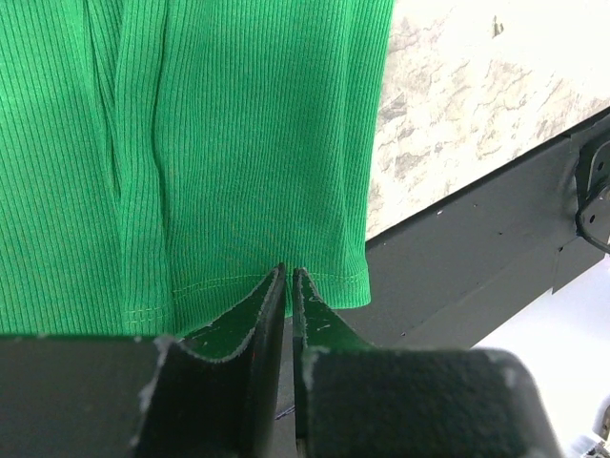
> i need the depth for the point at 307,128
Round it.
0.14 metres
> what's the real distance the point at 596,152 to the point at 372,70
Round it.
0.18 metres
> Estimate the camera's range to the point at 450,230. Round it.
0.20 metres
> What's the spatial distance between the point at 250,227 and the point at 221,322? Round it.
0.06 metres
> Is the point at 250,227 in excess of 0.21 metres from the lens?
No
> From where the camera sits, does the point at 102,194 lie nearer than the point at 596,152?
Yes
